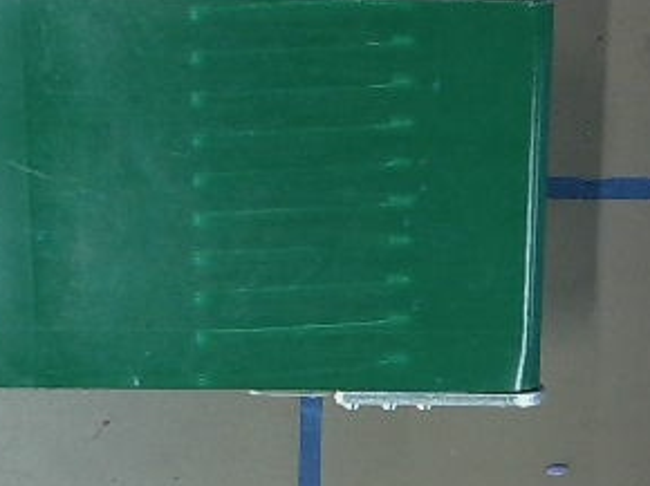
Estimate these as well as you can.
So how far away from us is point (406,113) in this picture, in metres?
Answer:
0.385 metres
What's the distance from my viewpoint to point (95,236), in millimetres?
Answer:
393 millimetres
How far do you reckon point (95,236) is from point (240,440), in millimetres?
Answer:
132 millimetres
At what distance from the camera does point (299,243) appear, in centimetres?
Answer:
39.3 centimetres
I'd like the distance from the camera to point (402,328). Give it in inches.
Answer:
15.6 inches
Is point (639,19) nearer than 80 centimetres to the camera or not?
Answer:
Yes
